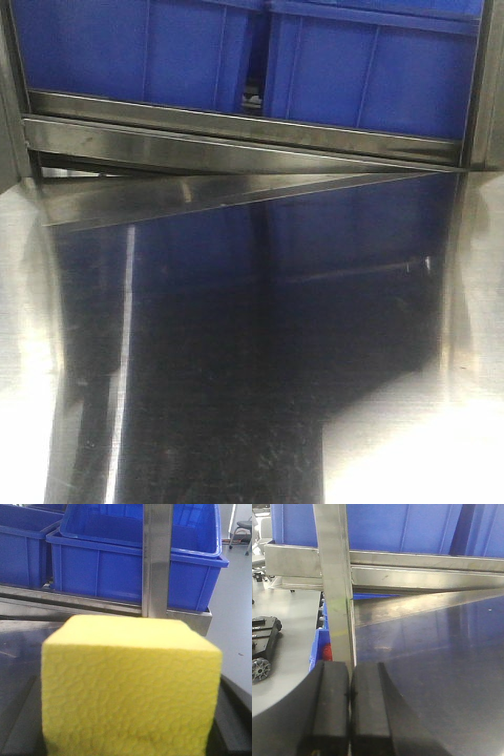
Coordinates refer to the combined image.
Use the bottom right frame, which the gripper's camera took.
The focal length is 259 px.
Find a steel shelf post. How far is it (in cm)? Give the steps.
Position in the image: (336, 583)
Edges: (324, 593), (352, 590)
Apparent size = √((352 − 324)² + (593 − 590)²) = 28 px
Physical size ≈ 6.4 cm
Distance from the camera = focal length × physical size / apparent size = 259 × 6.4 / 28 = 59.2 cm
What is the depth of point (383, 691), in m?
0.090
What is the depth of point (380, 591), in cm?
61.5
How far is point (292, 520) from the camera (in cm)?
62.4
